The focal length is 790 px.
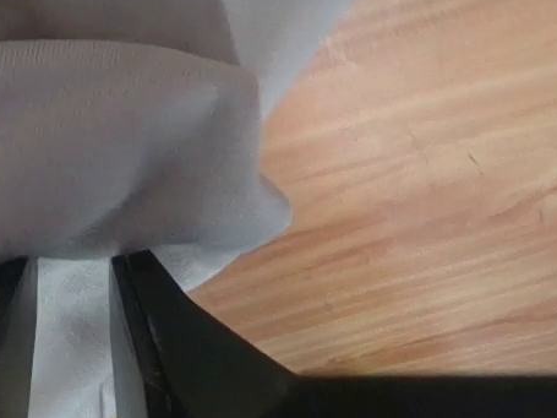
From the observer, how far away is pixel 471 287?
0.270 meters

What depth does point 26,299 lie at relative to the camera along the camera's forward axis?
4.77 inches

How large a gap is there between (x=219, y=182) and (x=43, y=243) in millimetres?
37

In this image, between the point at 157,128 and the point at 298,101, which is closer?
the point at 157,128

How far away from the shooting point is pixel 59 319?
159 mm

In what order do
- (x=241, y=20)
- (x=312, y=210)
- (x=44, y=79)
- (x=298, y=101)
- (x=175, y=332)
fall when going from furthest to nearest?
(x=312, y=210) → (x=298, y=101) → (x=241, y=20) → (x=44, y=79) → (x=175, y=332)

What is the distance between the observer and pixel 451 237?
0.240m

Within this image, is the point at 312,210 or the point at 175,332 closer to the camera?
the point at 175,332

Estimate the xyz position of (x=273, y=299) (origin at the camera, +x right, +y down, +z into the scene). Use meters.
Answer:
(-0.003, 0.027, 0.250)

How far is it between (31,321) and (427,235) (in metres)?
0.135

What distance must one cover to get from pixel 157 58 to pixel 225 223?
3.7cm

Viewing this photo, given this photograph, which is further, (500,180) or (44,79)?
(500,180)

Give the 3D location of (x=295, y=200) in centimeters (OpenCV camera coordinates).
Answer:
(0.3, -0.2, 20.7)

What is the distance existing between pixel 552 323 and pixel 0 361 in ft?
0.822

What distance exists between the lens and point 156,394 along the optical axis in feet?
0.249

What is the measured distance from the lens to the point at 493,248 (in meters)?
0.251

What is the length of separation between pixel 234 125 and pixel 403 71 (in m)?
0.047

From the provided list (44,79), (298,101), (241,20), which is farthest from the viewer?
(298,101)

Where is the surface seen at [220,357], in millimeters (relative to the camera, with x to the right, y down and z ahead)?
(-7, 16, 88)

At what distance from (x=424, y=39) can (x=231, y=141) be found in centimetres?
4.9

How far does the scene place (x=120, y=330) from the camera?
0.378ft

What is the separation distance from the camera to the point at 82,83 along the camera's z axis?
0.124 meters

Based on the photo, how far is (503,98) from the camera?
0.192 metres
